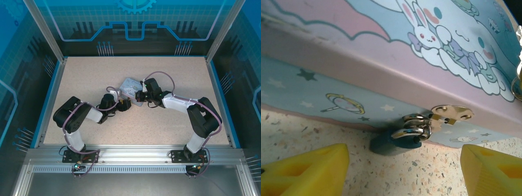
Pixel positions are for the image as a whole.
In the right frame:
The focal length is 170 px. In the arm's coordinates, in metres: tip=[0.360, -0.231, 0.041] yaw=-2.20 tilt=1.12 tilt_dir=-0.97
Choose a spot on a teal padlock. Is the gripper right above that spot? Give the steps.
Teal padlock: at (392, 143)
Going straight down, the gripper lands at: (389, 157)
Error right in the picture ≈ -0.004 m
Error up in the picture ≈ 0.006 m
Picture right, in the arm's axes = (cos(yaw), sin(yaw)) = (cos(-2.20), sin(-2.20)) = (-0.589, -0.808)
Picture up, in the arm's axes = (-sin(yaw), cos(yaw)) = (0.808, -0.589)
Move = error right · picture right + error up · picture up = -0.004 · (-0.589, -0.808) + 0.006 · (0.808, -0.589) = (0.007, 0.000) m
Goal = tip + move = (0.360, -0.231) + (0.007, 0.000) = (0.367, -0.231) m
Length of the move = √(0.007² + 0.000²) = 0.007 m
Lined up (within 0.02 m)? 0.007 < 0.02, so yes
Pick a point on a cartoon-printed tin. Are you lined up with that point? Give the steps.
Cartoon-printed tin: at (393, 42)
Going straight down, the gripper lands at: (389, 157)
Error right in the picture ≈ -0.034 m (measured in the arm's xy plane; from this camera angle, the point appears right of the landing spot)
Error up in the picture ≈ 0.026 m
Picture right, in the arm's axes = (cos(yaw), sin(yaw)) = (cos(-2.20), sin(-2.20)) = (-0.589, -0.808)
Picture up, in the arm's axes = (-sin(yaw), cos(yaw)) = (0.808, -0.589)
Move = error right · picture right + error up · picture up = -0.034 · (-0.589, -0.808) + 0.026 · (0.808, -0.589) = (0.041, 0.012) m
Goal = tip + move = (0.360, -0.231) + (0.041, 0.012) = (0.401, -0.219) m
Length of the move = √(0.041² + 0.012²) = 0.043 m
Lined up (within 0.02 m)? 0.043 ≥ 0.02, so no
